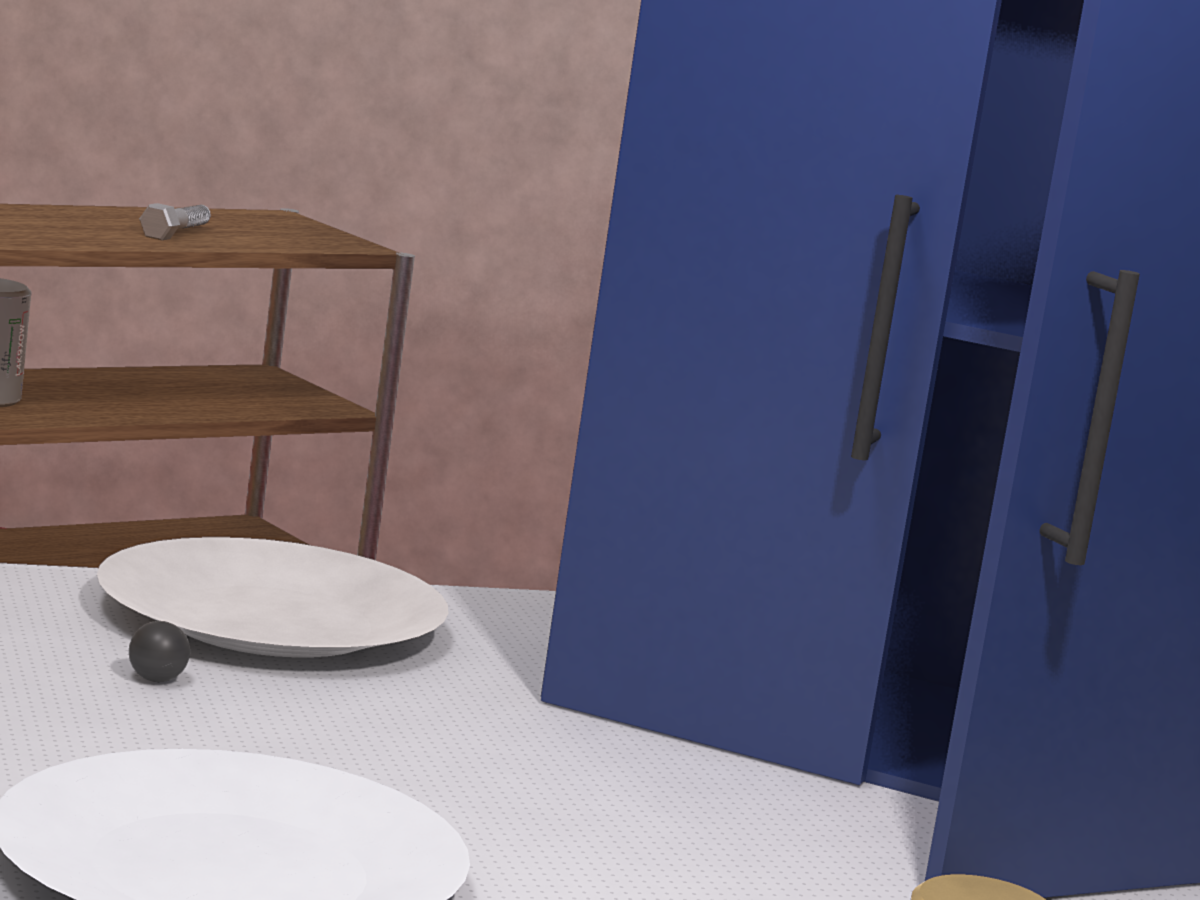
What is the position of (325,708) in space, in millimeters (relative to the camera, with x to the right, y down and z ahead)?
(-178, 168, 1787)

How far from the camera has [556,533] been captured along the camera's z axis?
173.94 inches

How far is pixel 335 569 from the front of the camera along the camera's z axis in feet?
6.686

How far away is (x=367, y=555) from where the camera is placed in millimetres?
2760

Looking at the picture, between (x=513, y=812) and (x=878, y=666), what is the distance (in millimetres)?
267

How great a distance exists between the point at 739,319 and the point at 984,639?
0.305 m

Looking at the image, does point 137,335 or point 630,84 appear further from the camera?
point 137,335

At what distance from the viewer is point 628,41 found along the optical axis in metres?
4.236

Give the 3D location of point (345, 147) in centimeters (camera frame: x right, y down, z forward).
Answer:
(-40.0, -47.6, 432.4)

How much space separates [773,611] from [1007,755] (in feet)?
0.788

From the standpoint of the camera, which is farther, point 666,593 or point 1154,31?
point 666,593

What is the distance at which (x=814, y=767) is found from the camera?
1.792 meters

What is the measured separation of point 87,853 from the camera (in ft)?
4.893

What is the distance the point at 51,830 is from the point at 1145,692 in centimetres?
64.0

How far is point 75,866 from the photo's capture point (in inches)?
57.67

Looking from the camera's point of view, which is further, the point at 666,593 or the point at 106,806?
the point at 666,593

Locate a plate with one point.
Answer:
(272, 595)

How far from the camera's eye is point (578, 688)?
1844 millimetres
